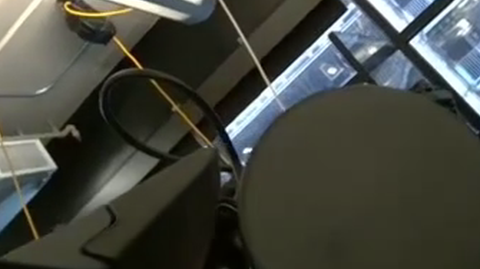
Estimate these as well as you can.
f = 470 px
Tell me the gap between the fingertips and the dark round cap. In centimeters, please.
2.7 cm in a straight line.

